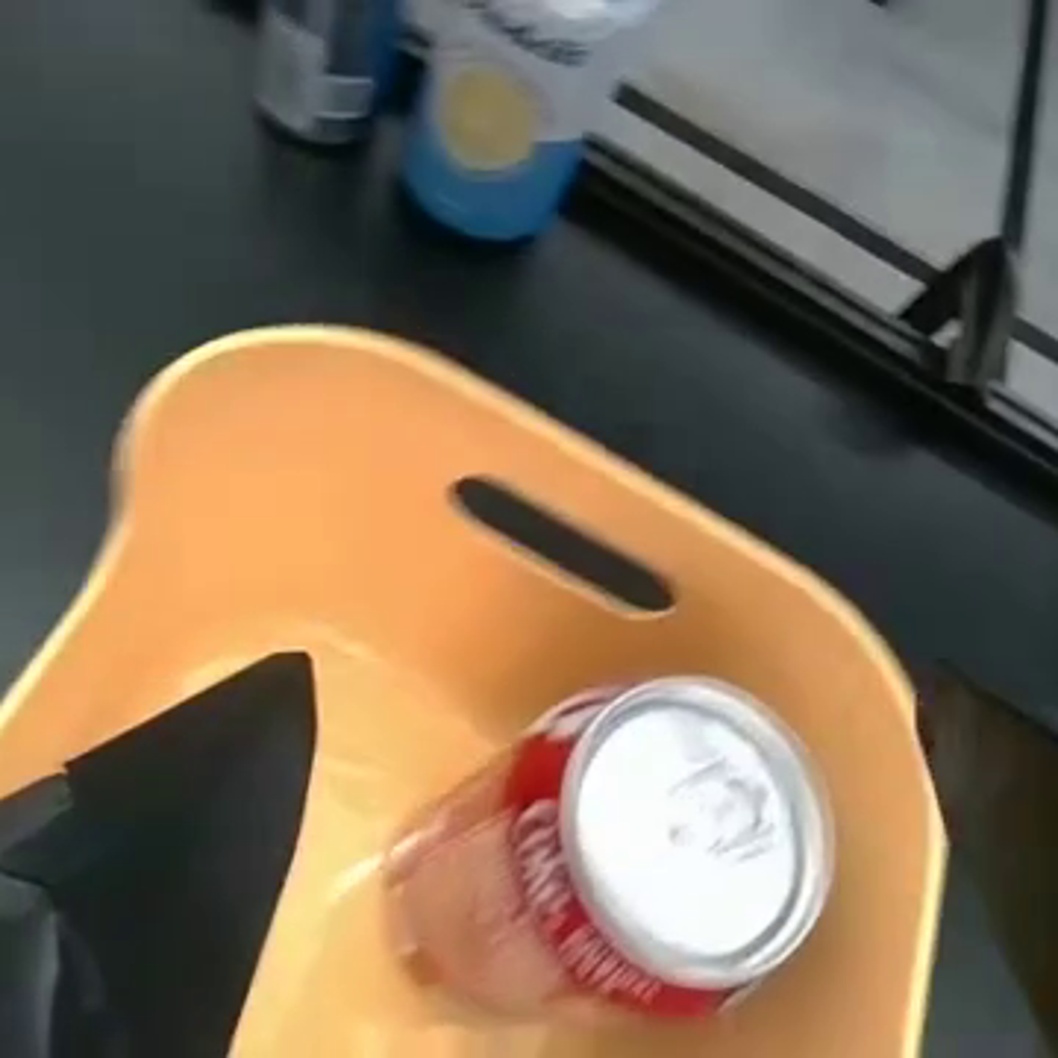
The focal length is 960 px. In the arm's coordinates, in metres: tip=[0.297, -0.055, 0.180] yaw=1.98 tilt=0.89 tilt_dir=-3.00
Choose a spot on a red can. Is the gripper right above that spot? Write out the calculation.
Red can: at (636, 847)
Going straight down, the gripper lands at: (351, 899)
Offset right in the image ~ 0.031 m
Offset up in the image ~ -0.004 m
Image right, in the arm's axes = (cos(yaw), sin(yaw)) = (cos(1.98), sin(1.98)) = (-0.398, 0.917)
Image up, in the arm's axes = (-sin(yaw), cos(yaw)) = (-0.917, -0.398)
Move = offset right * image right + offset up * image up = 0.031 * (-0.398, 0.917) + (-0.004) * (-0.917, -0.398) = (-0.009, 0.030) m
New position = tip + move = (0.297, -0.055) + (-0.009, 0.030) = (0.288, -0.025) m
Length of the move = sqrt((-0.009)**2 + 0.030**2) = 0.031 m
Lined up (within 0.02 m)? 0.031 >= 0.02, so no
